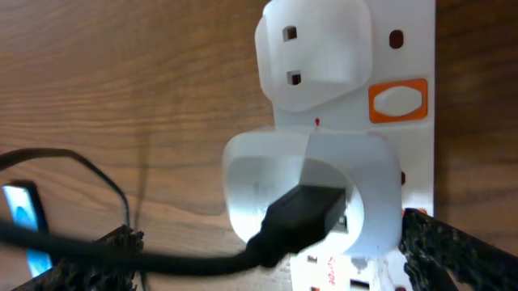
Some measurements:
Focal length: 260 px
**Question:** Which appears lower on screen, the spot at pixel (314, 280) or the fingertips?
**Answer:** The spot at pixel (314, 280)

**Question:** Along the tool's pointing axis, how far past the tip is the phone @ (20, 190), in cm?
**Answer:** Approx. 19.0 cm

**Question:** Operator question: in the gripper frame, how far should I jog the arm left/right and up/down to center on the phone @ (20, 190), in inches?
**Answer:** Left: 11.3 in; down: 4.4 in

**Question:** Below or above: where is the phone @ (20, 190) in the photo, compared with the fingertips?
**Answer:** Above

